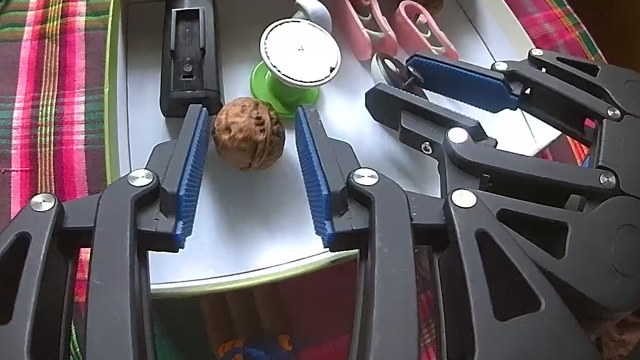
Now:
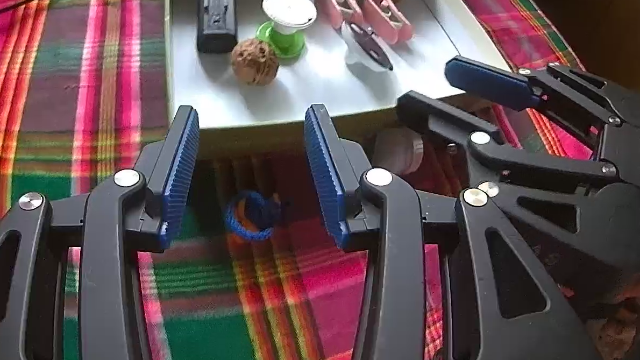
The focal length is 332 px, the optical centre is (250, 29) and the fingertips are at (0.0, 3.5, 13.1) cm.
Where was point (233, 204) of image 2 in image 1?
[229, 354]
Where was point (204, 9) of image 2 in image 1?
[170, 53]
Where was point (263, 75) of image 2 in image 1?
[263, 157]
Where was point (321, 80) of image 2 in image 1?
[340, 132]
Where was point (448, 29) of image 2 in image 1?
[490, 44]
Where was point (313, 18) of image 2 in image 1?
[336, 66]
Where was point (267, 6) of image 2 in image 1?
[266, 48]
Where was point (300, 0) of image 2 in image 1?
[316, 35]
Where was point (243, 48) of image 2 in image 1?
[230, 118]
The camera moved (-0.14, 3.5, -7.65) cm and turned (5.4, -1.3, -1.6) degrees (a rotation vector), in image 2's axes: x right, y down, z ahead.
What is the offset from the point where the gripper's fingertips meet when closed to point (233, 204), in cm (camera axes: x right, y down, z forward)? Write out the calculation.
Same point in image 1: (229, 354)
Lens distortion: too large to triangulate
Depth by eye ≈ 13.3 cm
Right of the camera ≈ -0.8 cm
Down from the camera ≈ 7.8 cm
From the fingertips = (right, down, depth) - fingertips = (-0.8, 7.8, 13.3) - (0.0, 3.5, 13.1) = (-0.8, 4.3, 0.2) cm
Is that point where the fingertips would close? no
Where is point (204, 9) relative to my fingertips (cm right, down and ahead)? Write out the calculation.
Same point in image 1: (170, 53)
Lens distortion: small
Corrected for the turn = (170, 53) rotated by (-5.4, 1.3, 1.6) degrees = (176, 82)
Disparity in y = 82 - 9 = 73 px
Pixels from centre = 82 - 29 = 53 px
Depth = (focal length * move down - pixels from centre * move ahead) / disparity = (332 * 3.5 - 53 * (-7.65)) / 73 = (1162 - (-405.45)) / 73 = 1567.45 / 73 = 21.5 cm
Right of the camera = (x - centre x) * depth / focal length = (204 - 250) * 21.5 / 332 = -3.0 cm
Down from the camera = (y - centre y) * depth / focal length = (9 - 29) * 21.5 / 332 = -1.3 cm
From the fingertips = (right, down, depth) - fingertips = (-3.0, -1.3, 21.5) - (0.0, 3.5, 13.1) = (-3.0, -4.8, 8.4) cm
Is that point where the fingertips would close? no
